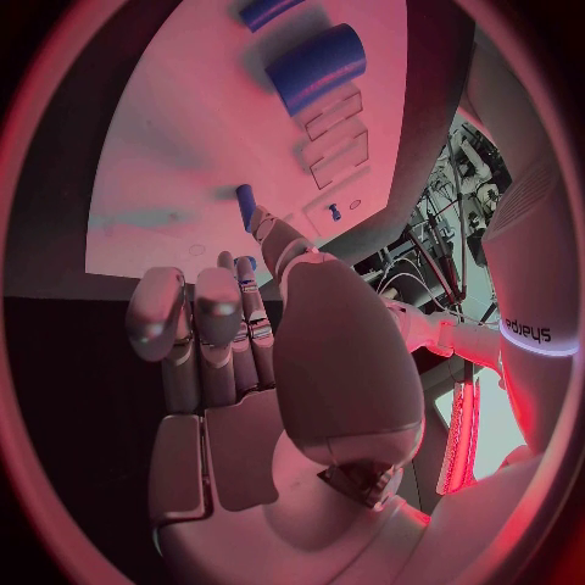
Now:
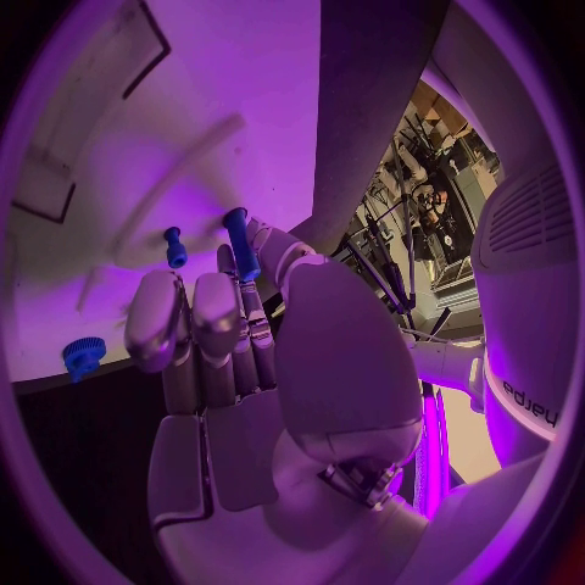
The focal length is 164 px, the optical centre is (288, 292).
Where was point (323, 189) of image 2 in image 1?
[394, 192]
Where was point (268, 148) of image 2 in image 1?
[374, 175]
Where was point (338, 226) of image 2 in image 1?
[401, 217]
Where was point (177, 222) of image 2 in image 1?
[336, 201]
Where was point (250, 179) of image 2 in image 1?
[365, 188]
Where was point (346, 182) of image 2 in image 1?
[408, 187]
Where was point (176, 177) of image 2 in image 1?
[344, 184]
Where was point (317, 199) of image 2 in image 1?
[390, 197]
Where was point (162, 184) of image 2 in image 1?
[339, 185]
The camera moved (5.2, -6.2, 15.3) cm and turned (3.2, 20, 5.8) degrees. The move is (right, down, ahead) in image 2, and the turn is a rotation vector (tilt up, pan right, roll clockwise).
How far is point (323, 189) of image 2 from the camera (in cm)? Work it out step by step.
Same point in image 1: (394, 192)
Lens distortion: too large to triangulate
Depth ≈ 18.9 cm
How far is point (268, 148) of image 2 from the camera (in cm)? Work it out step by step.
Same point in image 1: (374, 175)
Lens distortion: too large to triangulate
Depth ≈ 9.4 cm
